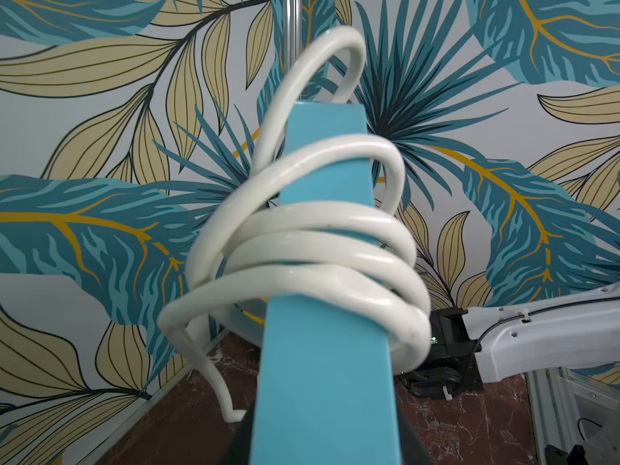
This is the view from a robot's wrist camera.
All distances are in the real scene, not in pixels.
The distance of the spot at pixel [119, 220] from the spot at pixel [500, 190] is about 0.75 m.
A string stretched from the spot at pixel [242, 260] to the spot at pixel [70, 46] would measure 0.46 m.
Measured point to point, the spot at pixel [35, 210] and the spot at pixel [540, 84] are 0.82 m apart.
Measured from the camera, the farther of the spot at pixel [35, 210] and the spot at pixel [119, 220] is the spot at pixel [119, 220].
